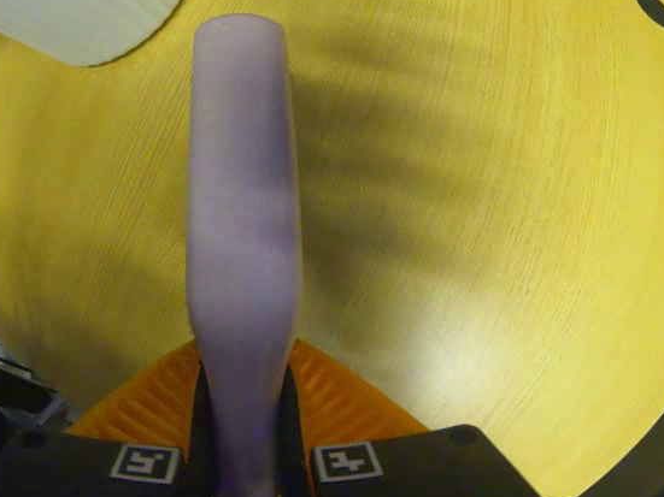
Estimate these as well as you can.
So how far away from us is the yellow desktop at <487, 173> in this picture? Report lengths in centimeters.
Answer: It's about 17.0cm away.
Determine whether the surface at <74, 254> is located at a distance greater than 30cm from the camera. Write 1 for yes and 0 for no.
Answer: 0
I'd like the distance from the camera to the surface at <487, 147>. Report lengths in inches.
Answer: 6.7in.
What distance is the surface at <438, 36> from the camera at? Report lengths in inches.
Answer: About 6.6in from the camera.
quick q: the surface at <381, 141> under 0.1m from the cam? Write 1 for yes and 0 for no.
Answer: 0
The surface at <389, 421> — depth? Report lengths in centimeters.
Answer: It's 9.3cm away.
